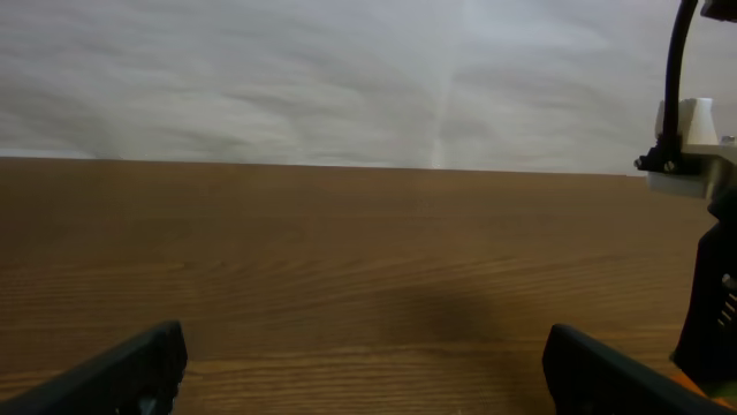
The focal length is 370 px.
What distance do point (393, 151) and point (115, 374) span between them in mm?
611

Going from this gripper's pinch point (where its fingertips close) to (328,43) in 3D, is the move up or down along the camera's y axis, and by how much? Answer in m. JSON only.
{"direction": "up", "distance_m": 0.282}

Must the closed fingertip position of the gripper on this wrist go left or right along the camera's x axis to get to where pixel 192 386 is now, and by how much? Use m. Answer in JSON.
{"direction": "left", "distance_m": 0.123}

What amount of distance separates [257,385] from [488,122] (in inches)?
22.28

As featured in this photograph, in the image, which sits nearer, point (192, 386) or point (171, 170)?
point (192, 386)

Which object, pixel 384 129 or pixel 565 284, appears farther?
pixel 384 129

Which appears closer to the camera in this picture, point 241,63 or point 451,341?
point 451,341

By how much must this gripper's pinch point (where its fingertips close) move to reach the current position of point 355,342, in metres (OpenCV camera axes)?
(-0.005, 0.080, 0.226)

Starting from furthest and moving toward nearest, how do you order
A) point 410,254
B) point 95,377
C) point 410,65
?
point 410,65
point 410,254
point 95,377

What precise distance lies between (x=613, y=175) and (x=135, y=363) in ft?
2.928

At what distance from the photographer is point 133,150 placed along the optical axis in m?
0.592

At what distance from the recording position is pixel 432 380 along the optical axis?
0.298m

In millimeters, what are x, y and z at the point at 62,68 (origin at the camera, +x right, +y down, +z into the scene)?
(-418, -196, 519)

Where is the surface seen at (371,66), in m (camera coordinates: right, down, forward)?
(0.017, -0.222, 0.581)

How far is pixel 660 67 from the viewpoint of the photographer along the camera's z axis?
655 millimetres

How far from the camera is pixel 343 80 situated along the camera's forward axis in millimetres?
587

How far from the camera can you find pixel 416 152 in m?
0.670

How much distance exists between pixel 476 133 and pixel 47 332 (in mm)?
635

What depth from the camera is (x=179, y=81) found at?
552mm

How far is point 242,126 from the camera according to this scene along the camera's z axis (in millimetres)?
600

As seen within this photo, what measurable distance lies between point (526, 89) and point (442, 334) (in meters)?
0.485

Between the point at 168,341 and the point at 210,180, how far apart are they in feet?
1.665

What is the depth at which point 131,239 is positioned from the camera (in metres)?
0.419

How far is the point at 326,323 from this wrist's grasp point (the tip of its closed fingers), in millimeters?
255

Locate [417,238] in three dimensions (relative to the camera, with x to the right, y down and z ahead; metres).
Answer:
(0.074, 0.038, 0.481)

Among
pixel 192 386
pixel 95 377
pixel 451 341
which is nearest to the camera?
pixel 95 377

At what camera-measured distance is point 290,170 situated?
2.054ft
